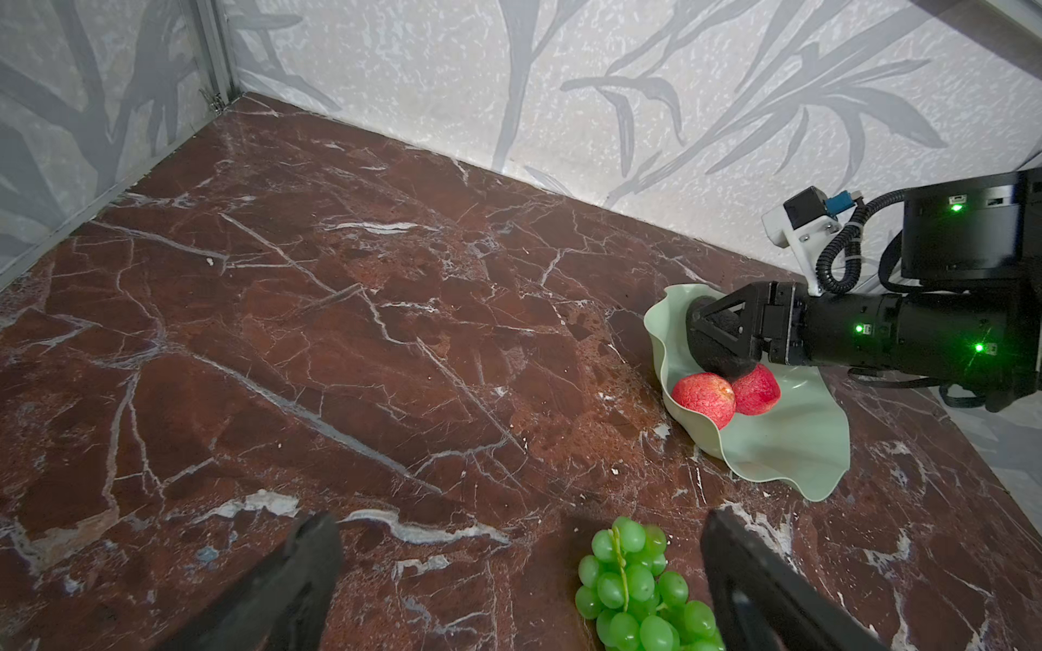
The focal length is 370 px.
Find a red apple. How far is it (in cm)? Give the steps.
Position in the image: (703, 391)
Edges: (697, 411), (719, 376)
Apparent size = √((719 − 697)² + (411 − 376)²) = 41 px
Real size ≈ 4.1 cm
Distance from the camera = focal length × real size / apparent size = 370 × 4.1 / 41 = 37.0 cm
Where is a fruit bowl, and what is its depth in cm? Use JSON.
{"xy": [790, 444], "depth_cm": 38.6}
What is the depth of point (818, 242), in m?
0.31
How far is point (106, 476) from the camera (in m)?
0.22
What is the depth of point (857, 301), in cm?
28.8
